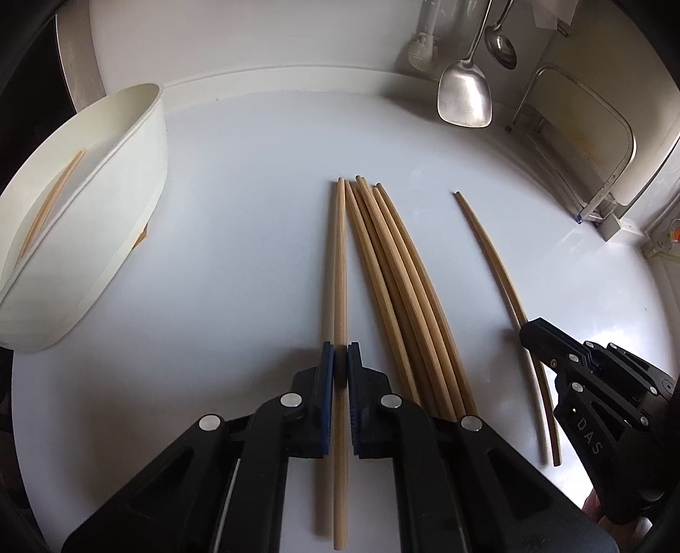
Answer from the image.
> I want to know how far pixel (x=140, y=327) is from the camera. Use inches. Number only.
4.9
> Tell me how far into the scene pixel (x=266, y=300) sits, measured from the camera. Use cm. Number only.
14.2
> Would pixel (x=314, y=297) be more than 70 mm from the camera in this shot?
Yes.
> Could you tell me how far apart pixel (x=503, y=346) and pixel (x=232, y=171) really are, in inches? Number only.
9.6
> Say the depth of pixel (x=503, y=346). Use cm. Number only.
14.3
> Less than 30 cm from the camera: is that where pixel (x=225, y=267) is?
Yes.
